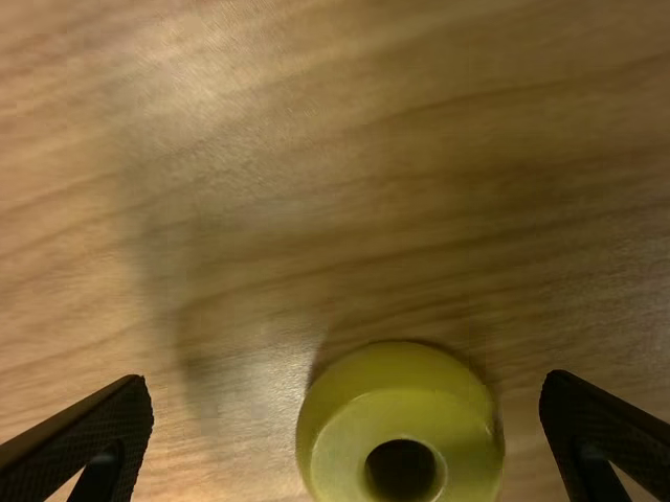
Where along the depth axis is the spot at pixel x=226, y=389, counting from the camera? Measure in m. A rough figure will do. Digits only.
0.11

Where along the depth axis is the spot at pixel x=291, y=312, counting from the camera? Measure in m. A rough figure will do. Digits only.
0.10

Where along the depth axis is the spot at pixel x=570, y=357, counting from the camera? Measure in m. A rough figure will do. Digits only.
0.10

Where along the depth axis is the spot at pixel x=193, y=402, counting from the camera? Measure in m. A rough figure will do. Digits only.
0.11

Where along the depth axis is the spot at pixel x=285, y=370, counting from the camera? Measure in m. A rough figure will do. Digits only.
0.11

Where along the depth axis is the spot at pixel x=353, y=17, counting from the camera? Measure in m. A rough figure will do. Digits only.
0.08

